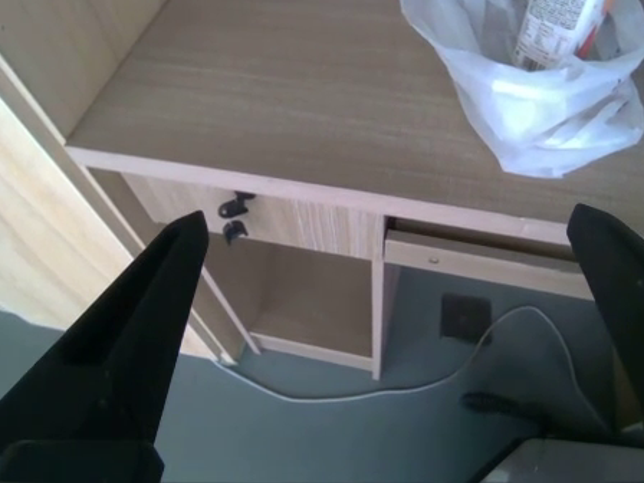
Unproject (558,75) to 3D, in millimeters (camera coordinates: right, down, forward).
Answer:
(166, -117, 323)

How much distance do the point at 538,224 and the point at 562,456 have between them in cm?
62.8

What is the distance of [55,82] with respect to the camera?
427 mm

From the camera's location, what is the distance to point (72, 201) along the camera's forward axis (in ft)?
1.656

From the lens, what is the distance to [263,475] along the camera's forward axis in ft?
2.906

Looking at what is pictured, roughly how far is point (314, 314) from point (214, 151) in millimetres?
547

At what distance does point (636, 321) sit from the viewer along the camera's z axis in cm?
9.6

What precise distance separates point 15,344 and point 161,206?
776 mm

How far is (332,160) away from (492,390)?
70.5 centimetres

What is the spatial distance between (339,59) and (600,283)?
0.421 meters

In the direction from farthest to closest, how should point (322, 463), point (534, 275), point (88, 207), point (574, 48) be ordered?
point (322, 463)
point (88, 207)
point (534, 275)
point (574, 48)

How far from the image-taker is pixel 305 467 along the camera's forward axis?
87.8cm

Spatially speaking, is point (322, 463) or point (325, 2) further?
point (322, 463)

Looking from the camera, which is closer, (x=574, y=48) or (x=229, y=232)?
(x=574, y=48)

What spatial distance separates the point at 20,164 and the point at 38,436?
47.6 centimetres

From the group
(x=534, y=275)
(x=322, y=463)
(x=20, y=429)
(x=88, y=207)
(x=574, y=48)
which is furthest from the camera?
(x=322, y=463)

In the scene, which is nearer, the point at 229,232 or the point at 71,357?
the point at 71,357

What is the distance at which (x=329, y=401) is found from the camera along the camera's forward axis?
0.935m

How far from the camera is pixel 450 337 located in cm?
97.8

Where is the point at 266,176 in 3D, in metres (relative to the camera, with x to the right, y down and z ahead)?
(-0.046, -0.055, 0.400)

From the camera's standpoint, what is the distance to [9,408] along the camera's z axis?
0.075 metres

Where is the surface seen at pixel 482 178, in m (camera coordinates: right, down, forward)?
(0.132, -0.051, 0.383)

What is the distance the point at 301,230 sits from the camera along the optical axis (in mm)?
492
